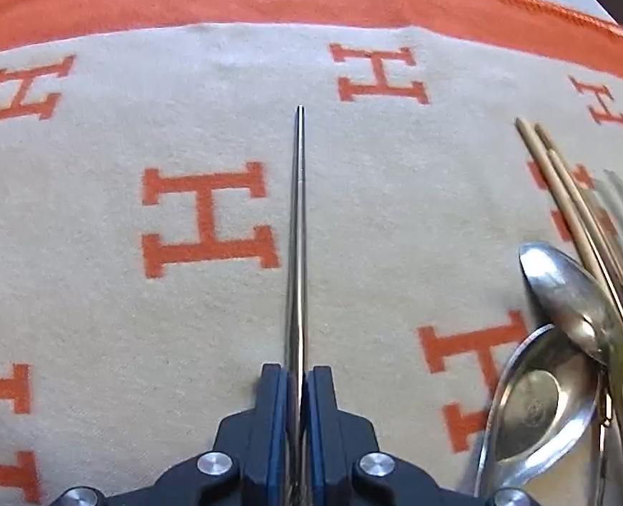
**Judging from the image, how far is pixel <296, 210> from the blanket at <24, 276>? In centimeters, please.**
It's about 10.0 cm.

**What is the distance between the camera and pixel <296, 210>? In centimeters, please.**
Approximately 15.7 cm.

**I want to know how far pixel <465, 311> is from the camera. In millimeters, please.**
150 mm or so.

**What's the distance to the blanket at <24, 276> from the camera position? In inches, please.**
Approximately 5.0 in.

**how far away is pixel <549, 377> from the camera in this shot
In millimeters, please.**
Approximately 140 mm.

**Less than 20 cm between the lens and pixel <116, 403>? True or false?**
True.

